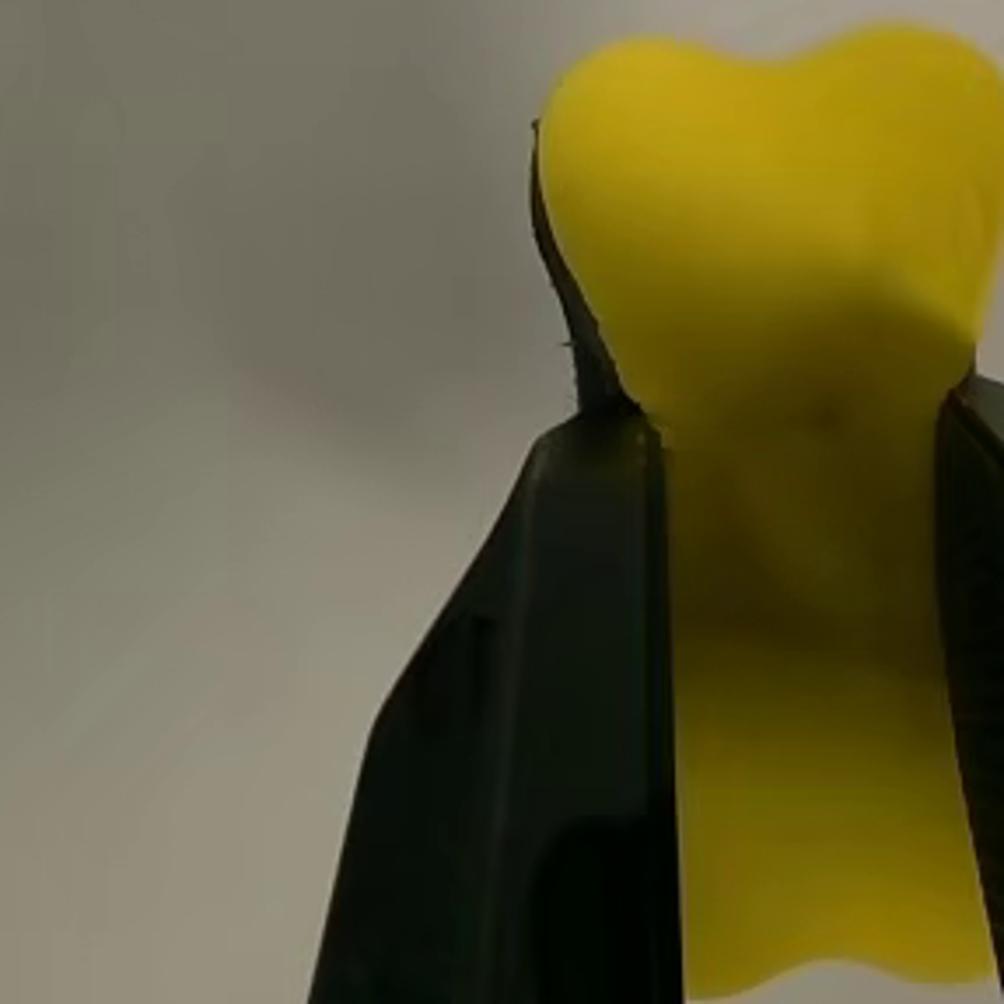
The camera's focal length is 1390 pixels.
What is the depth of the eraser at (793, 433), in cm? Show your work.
Physical span ≈ 6.1 cm
Edges: (772, 60), (823, 961)
Span in the image = √((823 − 772)² + (961 − 60)²) = 902 px
Depth = focal length × physical span ÷ span in the image = 1390 × 6.1 ÷ 902 = 9.4 cm
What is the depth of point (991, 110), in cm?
9.7
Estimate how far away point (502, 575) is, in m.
0.074
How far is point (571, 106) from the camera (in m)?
0.091
